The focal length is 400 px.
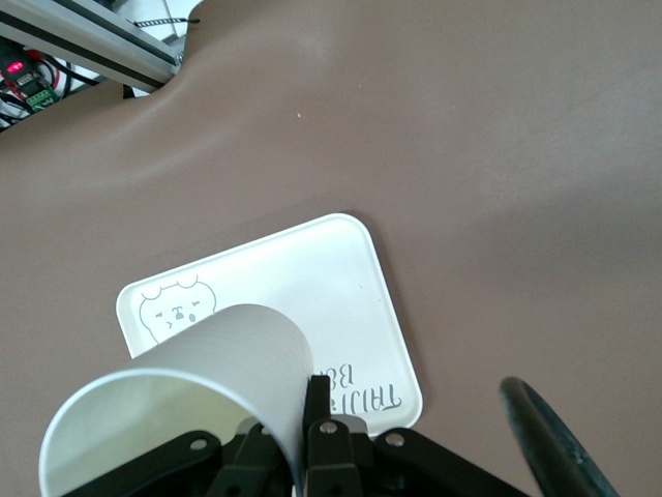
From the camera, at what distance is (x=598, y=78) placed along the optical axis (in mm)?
324

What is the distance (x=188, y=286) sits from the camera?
44.1 centimetres

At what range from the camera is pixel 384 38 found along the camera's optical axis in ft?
1.194

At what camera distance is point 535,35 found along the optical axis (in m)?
0.333

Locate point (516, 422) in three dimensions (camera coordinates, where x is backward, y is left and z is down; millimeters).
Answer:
(-140, -65, 61)

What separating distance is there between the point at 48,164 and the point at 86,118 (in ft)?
0.258

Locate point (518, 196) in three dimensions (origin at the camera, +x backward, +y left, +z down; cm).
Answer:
(-34.9, -16.2, -4.7)

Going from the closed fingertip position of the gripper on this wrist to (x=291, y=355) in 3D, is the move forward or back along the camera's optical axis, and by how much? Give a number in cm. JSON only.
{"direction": "back", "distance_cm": 2.1}

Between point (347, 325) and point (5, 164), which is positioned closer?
point (347, 325)

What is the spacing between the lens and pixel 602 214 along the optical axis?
333 mm

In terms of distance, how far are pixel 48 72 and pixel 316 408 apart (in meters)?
0.525

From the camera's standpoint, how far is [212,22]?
1.324 feet

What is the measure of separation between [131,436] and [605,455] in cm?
39.3

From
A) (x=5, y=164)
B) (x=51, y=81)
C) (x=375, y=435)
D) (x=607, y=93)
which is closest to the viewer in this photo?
(x=607, y=93)

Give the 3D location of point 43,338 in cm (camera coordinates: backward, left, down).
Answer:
(-50.9, 37.2, 11.3)

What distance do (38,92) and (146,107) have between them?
144mm

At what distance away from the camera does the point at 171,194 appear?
1.435ft

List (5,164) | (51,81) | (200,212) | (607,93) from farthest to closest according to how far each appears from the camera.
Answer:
(5,164)
(51,81)
(200,212)
(607,93)

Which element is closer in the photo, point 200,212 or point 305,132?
point 305,132

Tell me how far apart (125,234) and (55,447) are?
0.390 m

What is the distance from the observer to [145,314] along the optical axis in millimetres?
461

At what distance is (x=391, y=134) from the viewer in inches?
14.61

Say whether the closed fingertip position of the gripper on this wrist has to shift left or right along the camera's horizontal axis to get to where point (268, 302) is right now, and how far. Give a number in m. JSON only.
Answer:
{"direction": "left", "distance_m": 0.057}

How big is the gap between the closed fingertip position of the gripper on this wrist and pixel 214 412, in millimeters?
43

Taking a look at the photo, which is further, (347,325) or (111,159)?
(111,159)

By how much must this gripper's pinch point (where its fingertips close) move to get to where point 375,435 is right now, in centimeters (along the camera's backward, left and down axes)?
(-23.6, -5.3, 12.6)

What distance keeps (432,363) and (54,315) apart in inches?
18.23
